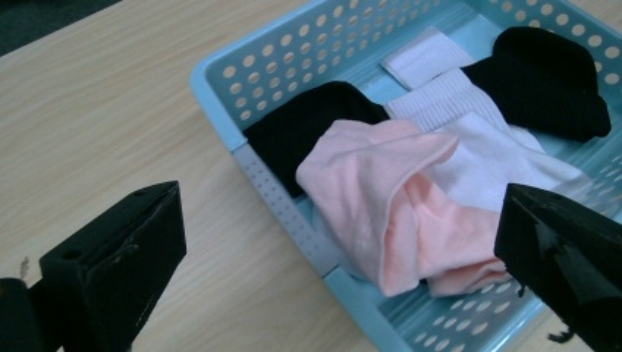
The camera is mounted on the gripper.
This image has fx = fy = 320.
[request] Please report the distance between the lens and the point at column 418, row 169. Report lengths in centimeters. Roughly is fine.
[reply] 18 centimeters from the camera.
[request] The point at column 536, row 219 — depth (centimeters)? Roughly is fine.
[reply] I'd estimate 7 centimeters.
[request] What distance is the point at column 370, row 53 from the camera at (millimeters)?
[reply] Around 289 millimeters.
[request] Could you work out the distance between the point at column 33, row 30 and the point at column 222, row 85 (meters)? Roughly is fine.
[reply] approx 1.41 meters
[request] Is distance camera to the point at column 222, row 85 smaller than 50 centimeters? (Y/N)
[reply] Y
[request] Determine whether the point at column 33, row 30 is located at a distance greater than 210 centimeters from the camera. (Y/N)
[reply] N
